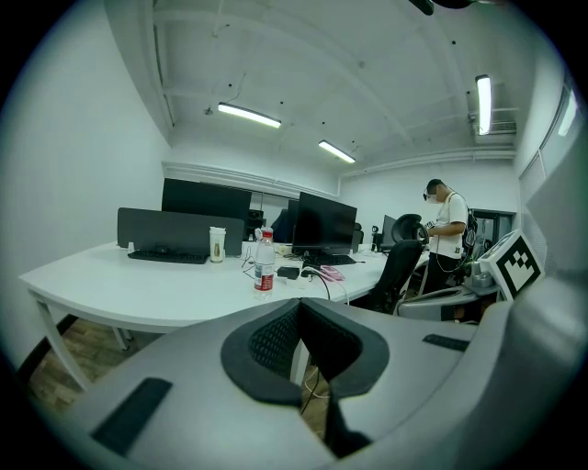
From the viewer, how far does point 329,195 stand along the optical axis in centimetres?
440.6

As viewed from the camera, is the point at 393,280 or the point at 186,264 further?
the point at 393,280

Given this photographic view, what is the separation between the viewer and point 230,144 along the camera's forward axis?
287.8cm

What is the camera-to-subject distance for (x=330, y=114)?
2413 millimetres

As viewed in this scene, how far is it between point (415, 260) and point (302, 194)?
0.883 metres

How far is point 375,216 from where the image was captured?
3544mm

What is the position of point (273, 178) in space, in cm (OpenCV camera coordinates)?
(-61.9, -141.7, 346.5)

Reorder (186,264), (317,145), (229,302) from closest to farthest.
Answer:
(229,302) < (186,264) < (317,145)

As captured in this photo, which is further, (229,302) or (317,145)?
(317,145)

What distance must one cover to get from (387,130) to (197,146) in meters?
4.473

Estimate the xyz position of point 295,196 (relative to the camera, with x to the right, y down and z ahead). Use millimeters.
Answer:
(-48, -1047, 3983)

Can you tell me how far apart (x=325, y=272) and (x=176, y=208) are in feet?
3.270

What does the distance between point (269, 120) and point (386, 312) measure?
3057 mm

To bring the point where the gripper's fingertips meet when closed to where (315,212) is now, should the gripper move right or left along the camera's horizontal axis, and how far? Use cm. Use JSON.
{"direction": "right", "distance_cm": 11.6}

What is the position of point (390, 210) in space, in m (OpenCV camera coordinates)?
(2.443, -0.572, 3.197)

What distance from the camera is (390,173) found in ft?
10.648

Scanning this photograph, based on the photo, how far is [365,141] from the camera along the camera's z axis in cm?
309.1

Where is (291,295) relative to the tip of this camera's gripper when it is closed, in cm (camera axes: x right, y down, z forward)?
(-2.8, 18.1, 38.1)

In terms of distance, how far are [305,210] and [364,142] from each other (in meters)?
3.665

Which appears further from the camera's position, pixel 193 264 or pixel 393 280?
pixel 393 280

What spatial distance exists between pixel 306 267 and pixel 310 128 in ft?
11.655

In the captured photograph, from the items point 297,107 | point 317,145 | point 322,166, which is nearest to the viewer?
point 297,107

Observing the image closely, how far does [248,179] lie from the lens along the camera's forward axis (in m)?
3.218

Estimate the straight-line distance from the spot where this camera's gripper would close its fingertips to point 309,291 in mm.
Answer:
467

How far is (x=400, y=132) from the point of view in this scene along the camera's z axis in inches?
94.27

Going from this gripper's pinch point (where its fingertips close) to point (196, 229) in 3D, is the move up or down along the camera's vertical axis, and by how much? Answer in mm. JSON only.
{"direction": "up", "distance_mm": 74}

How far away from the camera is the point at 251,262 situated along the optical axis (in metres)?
0.803
